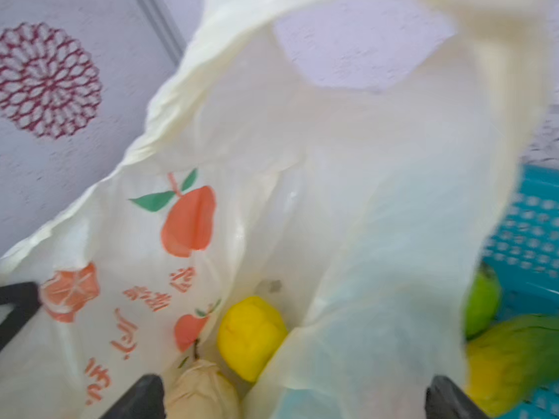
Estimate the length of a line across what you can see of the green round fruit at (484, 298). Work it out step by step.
Real size ≈ 5.2 cm
Edge pixels: (473, 336), (493, 271)
Apparent size = √((493 − 473)² + (336 − 271)²) = 68 px
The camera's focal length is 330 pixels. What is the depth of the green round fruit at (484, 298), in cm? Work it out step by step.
Distance from the camera = focal length × real size ÷ apparent size = 330 × 5.2 ÷ 68 = 25.2 cm
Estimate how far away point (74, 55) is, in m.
0.577
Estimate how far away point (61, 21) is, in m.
0.550
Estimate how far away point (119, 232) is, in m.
0.224
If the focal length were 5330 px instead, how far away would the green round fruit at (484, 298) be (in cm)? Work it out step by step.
Distance from the camera = focal length × real size ÷ apparent size = 5330 × 5.2 ÷ 68 = 407.6 cm
